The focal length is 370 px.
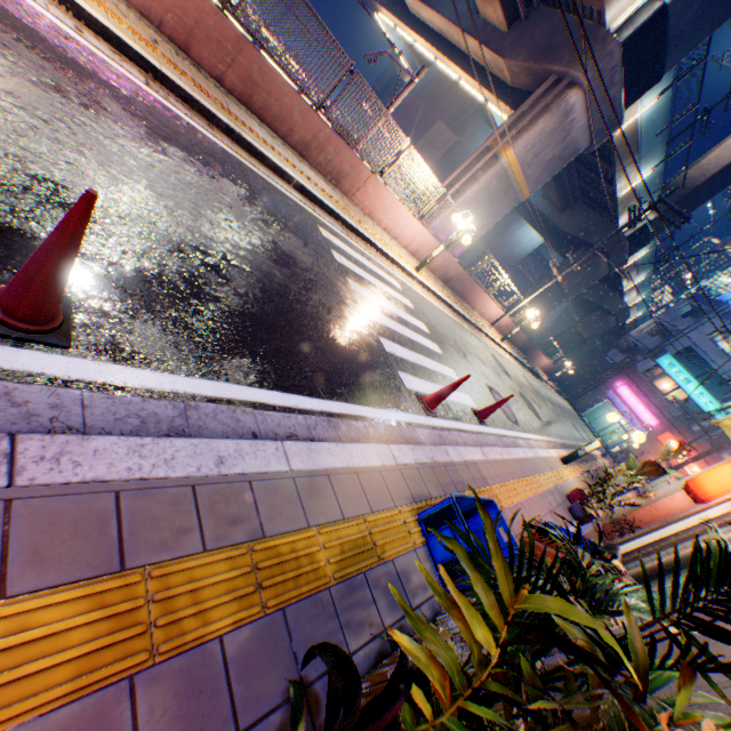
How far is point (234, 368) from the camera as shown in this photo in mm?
2949

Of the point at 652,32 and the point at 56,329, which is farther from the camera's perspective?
the point at 652,32

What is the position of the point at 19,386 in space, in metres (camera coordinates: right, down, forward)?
(-1.63, 0.10, 1.73)

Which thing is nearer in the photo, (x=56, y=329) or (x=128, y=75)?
(x=56, y=329)

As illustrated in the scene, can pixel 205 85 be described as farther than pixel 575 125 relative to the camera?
No

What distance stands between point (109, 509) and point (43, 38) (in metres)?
5.28

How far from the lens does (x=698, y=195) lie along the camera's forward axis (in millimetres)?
22562

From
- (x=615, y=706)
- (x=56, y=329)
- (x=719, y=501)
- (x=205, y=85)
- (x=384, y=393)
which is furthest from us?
(x=205, y=85)

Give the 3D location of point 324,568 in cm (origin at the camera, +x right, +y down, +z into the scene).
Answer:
(-24, 119, 214)

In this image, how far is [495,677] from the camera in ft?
4.04

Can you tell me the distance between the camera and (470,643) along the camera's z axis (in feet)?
3.77

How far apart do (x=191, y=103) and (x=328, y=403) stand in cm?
567

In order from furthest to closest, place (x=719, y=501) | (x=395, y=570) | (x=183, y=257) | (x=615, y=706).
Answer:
(x=719, y=501) > (x=183, y=257) > (x=395, y=570) > (x=615, y=706)

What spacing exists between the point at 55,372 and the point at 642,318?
170 ft

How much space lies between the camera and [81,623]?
4.07 ft

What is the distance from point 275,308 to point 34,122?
95.0 inches

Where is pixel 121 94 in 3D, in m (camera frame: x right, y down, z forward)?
(-2.97, -3.31, 4.45)

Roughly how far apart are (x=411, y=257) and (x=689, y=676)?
13661 millimetres

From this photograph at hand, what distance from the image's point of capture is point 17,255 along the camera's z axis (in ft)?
7.02

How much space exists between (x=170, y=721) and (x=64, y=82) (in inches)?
207

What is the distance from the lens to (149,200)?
350 centimetres

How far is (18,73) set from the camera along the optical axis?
3197mm

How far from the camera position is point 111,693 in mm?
1201
